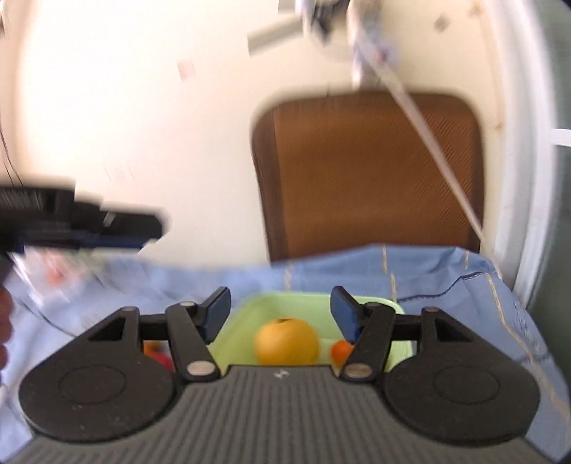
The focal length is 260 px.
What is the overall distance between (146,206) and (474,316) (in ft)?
1.965

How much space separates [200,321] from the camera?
0.087m

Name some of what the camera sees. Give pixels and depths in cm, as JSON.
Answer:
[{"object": "blue cloth-covered table", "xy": [446, 271], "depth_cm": 35.8}, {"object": "small orange fruit", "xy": [341, 351], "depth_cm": 23.1}, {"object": "big round yellow-orange citrus", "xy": [287, 342], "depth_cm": 22.2}]

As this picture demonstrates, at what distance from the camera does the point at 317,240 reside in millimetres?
432

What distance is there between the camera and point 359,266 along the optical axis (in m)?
0.412

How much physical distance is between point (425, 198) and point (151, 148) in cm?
49.9

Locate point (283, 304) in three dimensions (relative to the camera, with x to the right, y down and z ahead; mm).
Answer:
(5, 87, 301)

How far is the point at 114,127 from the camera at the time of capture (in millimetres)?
463

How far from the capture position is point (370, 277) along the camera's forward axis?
38.6 cm

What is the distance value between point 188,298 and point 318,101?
0.375 metres

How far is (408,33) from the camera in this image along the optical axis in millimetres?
309

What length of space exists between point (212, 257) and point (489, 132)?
1.872 feet

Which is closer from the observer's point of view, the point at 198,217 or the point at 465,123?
the point at 465,123

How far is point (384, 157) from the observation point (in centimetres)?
36.6

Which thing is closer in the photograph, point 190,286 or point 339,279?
point 339,279

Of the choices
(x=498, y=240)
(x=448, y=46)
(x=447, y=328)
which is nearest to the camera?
(x=447, y=328)

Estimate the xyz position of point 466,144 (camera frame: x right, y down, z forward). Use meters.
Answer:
(0.301, -0.136, 0.333)

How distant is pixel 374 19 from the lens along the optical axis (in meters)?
0.284
